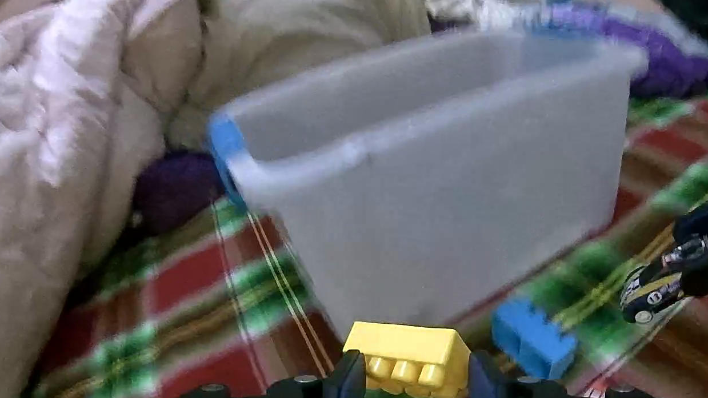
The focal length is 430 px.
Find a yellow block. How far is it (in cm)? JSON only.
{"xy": [421, 362], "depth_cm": 15.2}
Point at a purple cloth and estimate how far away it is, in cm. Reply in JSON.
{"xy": [675, 73], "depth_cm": 47.4}
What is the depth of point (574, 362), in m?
0.23
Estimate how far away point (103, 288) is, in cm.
39.5
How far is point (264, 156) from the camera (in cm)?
30.2
